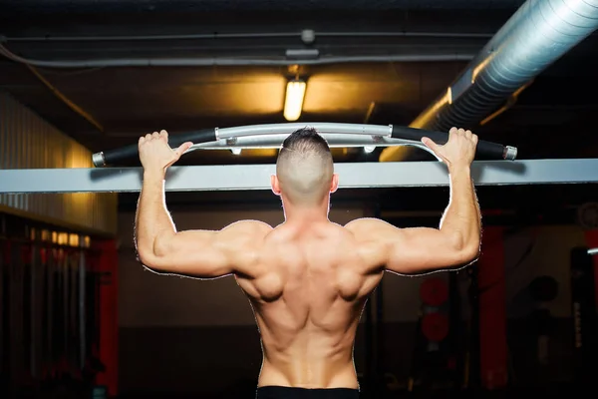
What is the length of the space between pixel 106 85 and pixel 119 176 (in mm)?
3635

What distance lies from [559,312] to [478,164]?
10.6m

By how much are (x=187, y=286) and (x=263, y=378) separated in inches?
374

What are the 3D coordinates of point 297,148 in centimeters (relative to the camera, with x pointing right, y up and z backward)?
(0, 12, -161)

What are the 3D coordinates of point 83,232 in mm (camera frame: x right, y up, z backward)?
(-2361, -365, -7457)

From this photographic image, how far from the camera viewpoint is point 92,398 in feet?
20.7

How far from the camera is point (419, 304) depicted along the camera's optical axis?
36.3 ft

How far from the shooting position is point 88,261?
781cm

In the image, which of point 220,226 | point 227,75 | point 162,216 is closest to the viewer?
point 162,216

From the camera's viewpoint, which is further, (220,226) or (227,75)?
(220,226)

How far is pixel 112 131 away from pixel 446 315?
13.9ft

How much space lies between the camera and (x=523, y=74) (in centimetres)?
259

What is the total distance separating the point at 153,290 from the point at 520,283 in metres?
5.97

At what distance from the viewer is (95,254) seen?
8.14 meters

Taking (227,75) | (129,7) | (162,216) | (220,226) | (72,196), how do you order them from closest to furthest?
1. (162,216)
2. (129,7)
3. (227,75)
4. (72,196)
5. (220,226)

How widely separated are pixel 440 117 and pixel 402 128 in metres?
2.21

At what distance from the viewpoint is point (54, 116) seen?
5879 millimetres

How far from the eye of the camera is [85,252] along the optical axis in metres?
7.49

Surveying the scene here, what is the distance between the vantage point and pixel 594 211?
6926mm

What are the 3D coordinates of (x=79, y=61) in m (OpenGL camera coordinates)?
(-1.31, 0.82, -4.05)

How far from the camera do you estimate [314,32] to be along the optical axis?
12.7ft

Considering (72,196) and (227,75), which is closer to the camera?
(227,75)
